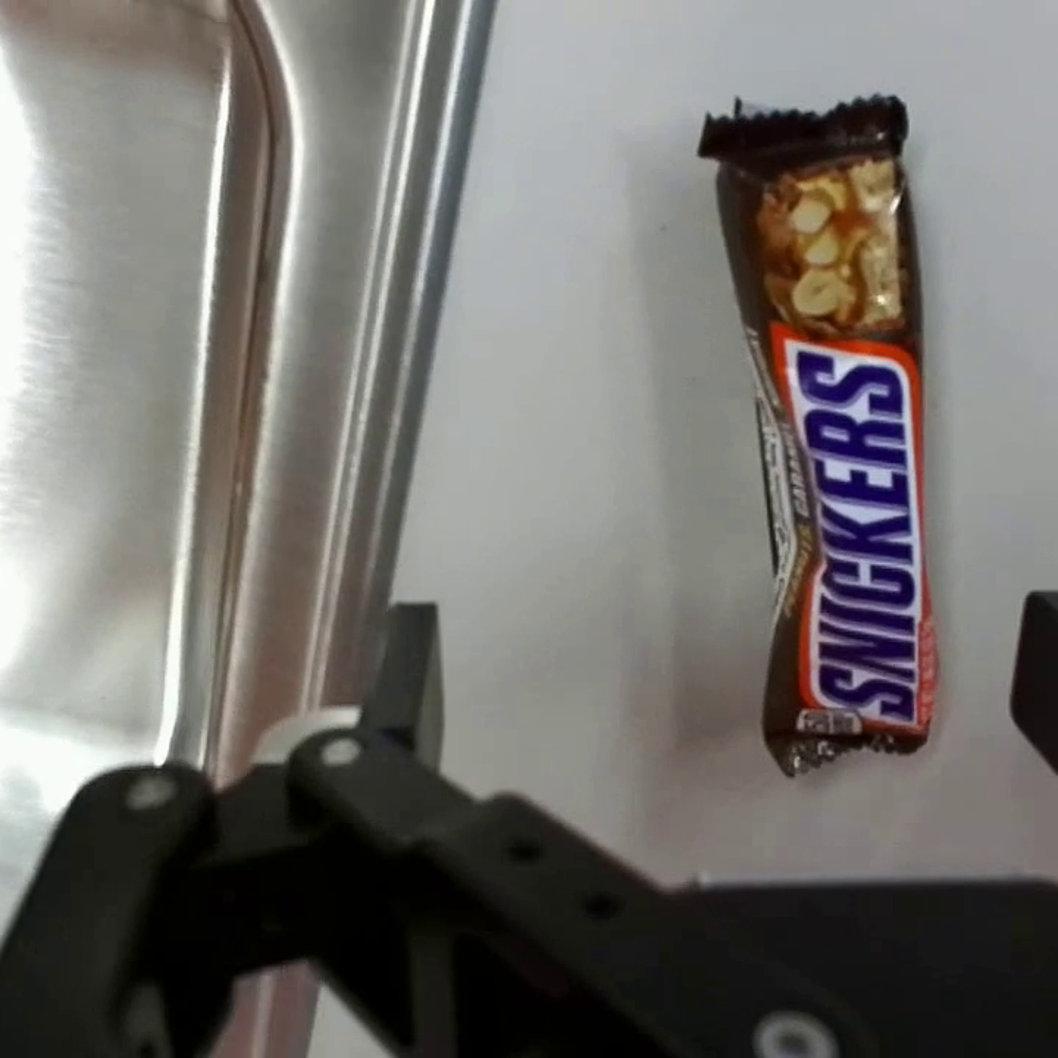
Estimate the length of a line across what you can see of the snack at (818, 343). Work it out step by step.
Actual size ≈ 12.8 cm
Opposite edges: (801, 112), (848, 751)
Apparent size = sqrt((848 - 801)^2 + (751 - 112)^2) = 641 px
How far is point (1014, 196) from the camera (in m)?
0.20
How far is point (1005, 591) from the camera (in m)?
0.22
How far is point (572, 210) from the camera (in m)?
0.20
